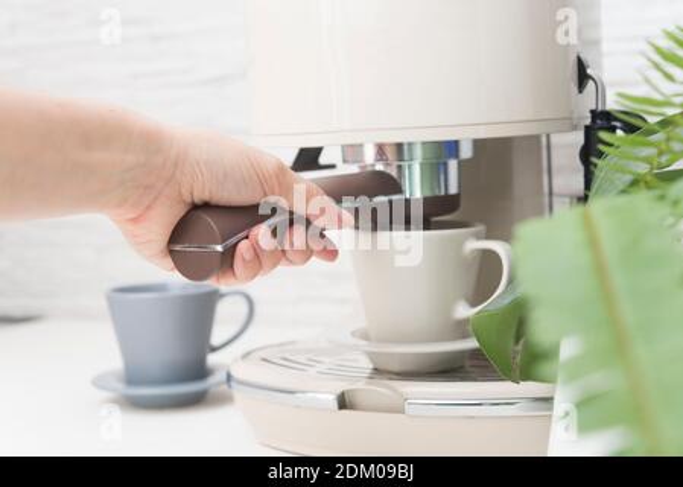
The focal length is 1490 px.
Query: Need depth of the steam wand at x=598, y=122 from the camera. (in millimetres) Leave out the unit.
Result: 921
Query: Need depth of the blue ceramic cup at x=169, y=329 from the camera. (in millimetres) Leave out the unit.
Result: 1131
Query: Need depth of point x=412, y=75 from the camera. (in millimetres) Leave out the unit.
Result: 917
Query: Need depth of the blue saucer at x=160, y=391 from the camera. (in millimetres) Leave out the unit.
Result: 1107
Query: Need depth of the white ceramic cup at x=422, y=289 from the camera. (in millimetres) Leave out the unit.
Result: 971
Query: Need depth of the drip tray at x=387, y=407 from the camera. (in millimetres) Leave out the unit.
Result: 928
